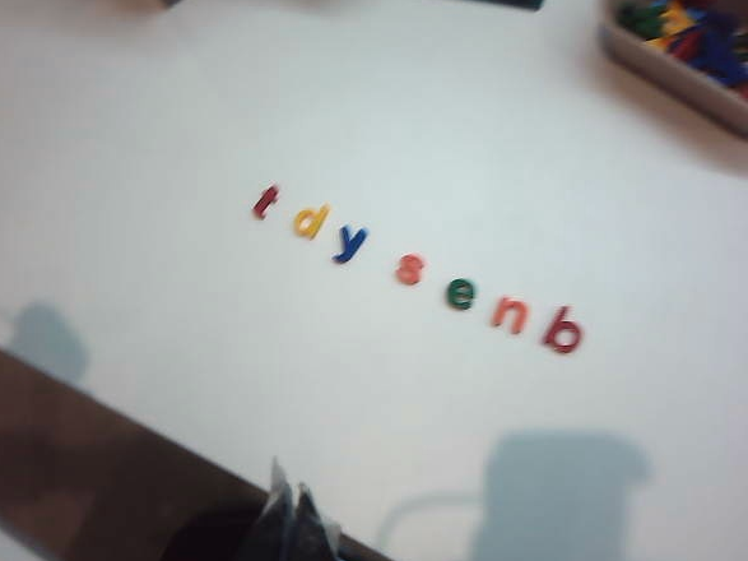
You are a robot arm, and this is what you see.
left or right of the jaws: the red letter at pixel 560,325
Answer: Right
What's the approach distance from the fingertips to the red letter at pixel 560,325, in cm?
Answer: Approx. 28.1cm
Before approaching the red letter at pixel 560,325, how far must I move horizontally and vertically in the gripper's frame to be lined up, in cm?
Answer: Right: 15.6cm, then down: 16.5cm
